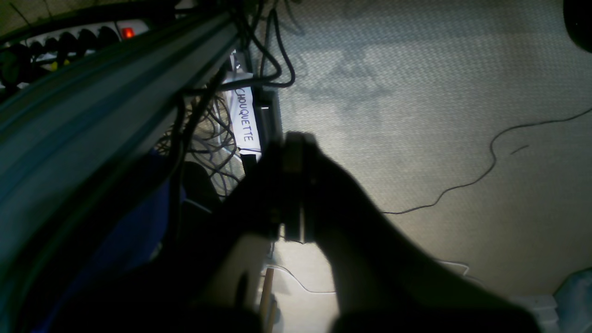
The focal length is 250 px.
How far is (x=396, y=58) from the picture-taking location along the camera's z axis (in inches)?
21.77

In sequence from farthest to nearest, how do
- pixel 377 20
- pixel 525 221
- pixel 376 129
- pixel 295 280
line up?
pixel 295 280 > pixel 525 221 > pixel 376 129 > pixel 377 20

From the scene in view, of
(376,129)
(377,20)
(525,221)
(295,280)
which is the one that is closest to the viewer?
(377,20)

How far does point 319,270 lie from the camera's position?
1.088 metres

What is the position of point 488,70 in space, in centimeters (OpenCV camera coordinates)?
(42.8, -21.5, 55.9)

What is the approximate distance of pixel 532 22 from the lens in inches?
19.84

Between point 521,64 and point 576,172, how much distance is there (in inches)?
16.53

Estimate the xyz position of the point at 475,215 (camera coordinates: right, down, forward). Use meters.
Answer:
(0.584, 0.156, 0.819)

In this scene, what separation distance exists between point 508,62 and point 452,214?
0.474 metres

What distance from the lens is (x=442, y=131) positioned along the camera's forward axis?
649 millimetres

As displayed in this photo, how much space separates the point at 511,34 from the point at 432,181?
1.289ft

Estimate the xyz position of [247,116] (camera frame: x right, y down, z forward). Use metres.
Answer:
(-0.105, -0.109, 0.548)

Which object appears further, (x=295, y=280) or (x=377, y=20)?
(x=295, y=280)

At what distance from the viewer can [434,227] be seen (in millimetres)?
860

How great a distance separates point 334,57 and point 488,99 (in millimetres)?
382

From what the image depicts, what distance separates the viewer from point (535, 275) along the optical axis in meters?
1.014

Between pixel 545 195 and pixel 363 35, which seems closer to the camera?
pixel 363 35

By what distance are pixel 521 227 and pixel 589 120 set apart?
39.6cm

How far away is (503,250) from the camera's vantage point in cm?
92.3

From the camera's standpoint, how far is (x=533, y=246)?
0.905 meters

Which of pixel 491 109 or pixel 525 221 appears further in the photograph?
pixel 525 221

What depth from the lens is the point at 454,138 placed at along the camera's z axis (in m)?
0.658

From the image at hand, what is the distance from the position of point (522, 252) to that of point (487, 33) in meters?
0.842
